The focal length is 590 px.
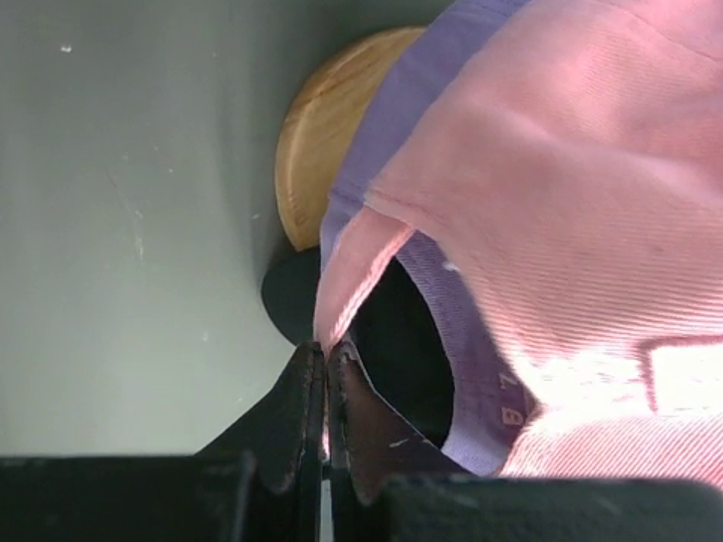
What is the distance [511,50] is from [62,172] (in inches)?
8.47

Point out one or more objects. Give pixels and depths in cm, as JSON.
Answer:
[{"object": "pink cap", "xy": [616, 143], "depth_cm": 14.1}]

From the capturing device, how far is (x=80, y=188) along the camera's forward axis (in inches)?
10.85

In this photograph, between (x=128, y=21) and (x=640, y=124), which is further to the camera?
(x=128, y=21)

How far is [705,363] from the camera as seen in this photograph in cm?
12.2

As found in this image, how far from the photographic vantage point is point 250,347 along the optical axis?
342mm

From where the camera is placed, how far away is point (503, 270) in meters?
0.129

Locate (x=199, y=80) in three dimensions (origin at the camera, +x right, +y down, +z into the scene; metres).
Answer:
(-0.080, -0.094, 0.287)

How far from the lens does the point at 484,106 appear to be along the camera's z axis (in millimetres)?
145

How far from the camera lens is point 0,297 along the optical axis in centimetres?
27.3

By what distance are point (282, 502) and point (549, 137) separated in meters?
0.117

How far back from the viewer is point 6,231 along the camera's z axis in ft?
0.873

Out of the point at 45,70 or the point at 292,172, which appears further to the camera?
the point at 292,172

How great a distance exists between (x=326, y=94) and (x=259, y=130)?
0.131 feet

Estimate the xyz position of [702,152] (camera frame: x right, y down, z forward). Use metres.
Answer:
(0.077, -0.027, 0.137)

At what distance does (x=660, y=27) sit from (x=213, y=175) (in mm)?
215

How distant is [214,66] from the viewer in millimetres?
288

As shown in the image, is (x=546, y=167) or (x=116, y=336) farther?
(x=116, y=336)
